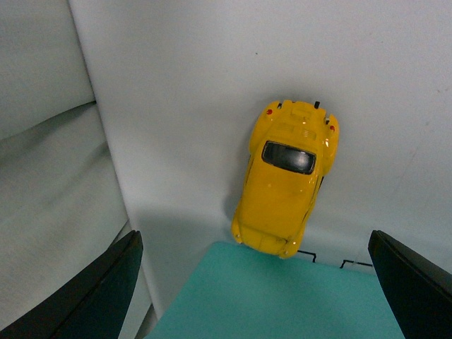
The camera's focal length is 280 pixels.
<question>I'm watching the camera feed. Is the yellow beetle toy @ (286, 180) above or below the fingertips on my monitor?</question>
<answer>In the frame, the yellow beetle toy @ (286, 180) is above the fingertips.</answer>
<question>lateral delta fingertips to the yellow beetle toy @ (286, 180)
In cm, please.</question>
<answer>Laterally, the yellow beetle toy @ (286, 180) lies away from the gripper tips by 2.2 centimetres right.</answer>
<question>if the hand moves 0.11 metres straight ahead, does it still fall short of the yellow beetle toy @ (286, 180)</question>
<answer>nope</answer>
